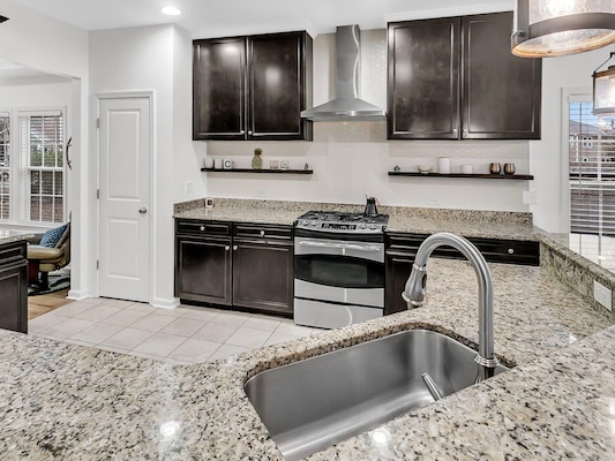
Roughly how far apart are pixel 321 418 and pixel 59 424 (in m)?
0.69

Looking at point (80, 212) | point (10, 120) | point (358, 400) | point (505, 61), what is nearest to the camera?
point (358, 400)

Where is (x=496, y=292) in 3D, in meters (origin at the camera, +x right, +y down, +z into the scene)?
(0.78, 0.26, 1.87)

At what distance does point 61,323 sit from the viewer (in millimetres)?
4045

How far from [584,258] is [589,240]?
0.53m

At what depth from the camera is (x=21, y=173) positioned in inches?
259

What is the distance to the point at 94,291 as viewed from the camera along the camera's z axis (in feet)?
15.7

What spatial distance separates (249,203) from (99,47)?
220 cm

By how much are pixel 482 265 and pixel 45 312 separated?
4.41 metres

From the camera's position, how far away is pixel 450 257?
375cm

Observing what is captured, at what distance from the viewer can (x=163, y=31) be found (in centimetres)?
436

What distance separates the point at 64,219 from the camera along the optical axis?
6.46 m

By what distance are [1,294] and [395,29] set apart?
151 inches

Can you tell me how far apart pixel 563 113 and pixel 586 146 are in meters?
0.36

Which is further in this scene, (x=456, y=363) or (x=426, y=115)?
(x=426, y=115)

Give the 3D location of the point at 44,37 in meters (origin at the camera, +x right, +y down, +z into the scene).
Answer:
(-2.43, -1.78, 4.12)

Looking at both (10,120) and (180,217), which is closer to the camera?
(180,217)

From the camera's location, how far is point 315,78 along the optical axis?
15.2ft

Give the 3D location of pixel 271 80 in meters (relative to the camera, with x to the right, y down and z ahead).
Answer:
(-0.35, -1.48, 4.43)

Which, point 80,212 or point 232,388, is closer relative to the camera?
point 232,388

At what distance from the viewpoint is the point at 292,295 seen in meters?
4.19

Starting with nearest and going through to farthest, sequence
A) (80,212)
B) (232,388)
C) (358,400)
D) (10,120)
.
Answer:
(232,388) < (358,400) < (80,212) < (10,120)

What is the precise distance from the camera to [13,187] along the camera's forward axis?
21.7 ft
